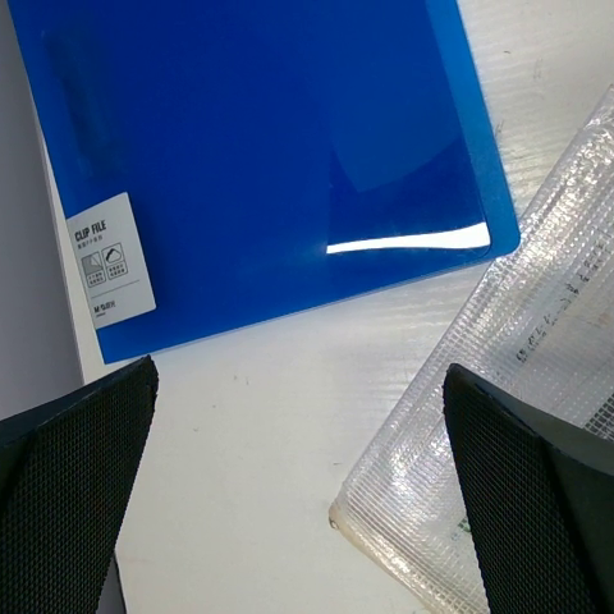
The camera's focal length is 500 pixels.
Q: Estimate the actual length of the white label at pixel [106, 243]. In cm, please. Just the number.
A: 7.1
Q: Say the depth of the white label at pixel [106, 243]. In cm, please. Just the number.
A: 29.7
